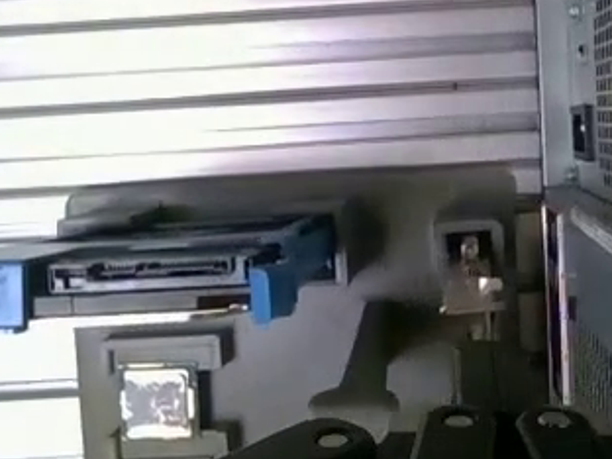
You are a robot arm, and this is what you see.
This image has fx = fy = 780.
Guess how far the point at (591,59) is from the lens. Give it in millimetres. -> Approximately 300 millimeters
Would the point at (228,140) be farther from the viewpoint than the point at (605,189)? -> Yep
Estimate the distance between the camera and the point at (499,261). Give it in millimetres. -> Approximately 333 millimeters
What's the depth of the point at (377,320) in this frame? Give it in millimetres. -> Approximately 362 millimeters
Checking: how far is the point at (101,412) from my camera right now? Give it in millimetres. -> Approximately 406 millimeters
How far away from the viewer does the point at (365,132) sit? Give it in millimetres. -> Approximately 376 millimeters
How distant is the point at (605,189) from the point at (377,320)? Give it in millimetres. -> Approximately 123 millimeters
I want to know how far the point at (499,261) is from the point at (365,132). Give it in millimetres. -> Approximately 93 millimeters
